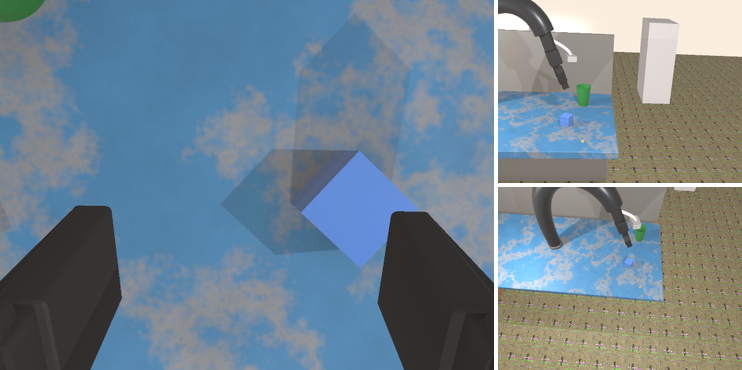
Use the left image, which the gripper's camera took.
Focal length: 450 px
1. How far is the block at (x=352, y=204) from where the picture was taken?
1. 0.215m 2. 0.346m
1
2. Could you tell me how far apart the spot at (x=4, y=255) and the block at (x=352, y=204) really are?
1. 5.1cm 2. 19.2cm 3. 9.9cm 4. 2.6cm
2
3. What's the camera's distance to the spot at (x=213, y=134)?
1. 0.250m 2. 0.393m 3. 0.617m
1
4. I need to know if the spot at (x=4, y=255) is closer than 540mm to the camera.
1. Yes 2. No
1
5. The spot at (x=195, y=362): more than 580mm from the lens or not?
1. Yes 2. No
2
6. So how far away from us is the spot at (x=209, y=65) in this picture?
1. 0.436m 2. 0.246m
2
